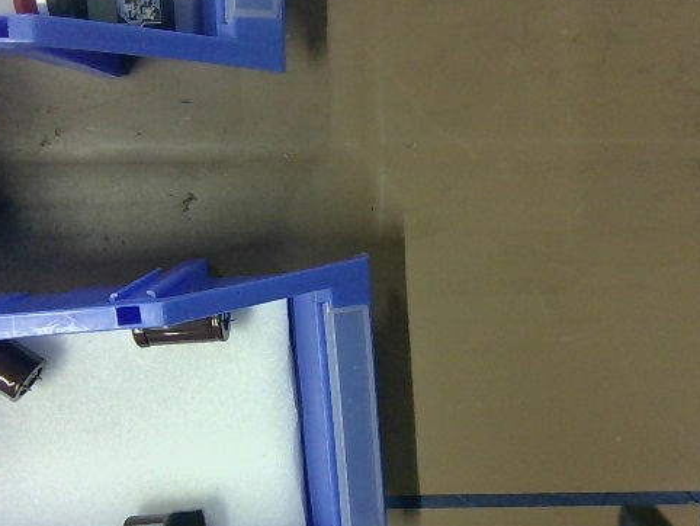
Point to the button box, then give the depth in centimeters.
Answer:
(111,31), 29.0 centimeters

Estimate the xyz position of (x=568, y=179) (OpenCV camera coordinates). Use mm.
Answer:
(138, -53, 424)

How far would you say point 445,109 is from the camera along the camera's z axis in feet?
1.369

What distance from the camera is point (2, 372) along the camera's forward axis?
38.9 centimetres

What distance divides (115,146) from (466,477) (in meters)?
0.318

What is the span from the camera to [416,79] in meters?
0.414

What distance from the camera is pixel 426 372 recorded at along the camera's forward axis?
0.445 meters

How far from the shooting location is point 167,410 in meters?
0.415

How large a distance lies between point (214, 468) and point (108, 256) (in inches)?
5.94

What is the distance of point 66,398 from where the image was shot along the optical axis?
0.412 metres

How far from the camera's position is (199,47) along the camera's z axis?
12.58 inches

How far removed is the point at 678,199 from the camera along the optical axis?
1.396 feet

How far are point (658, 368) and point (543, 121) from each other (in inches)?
7.18

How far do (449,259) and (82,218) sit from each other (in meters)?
0.235

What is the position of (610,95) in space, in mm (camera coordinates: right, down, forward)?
(161, -104, 415)
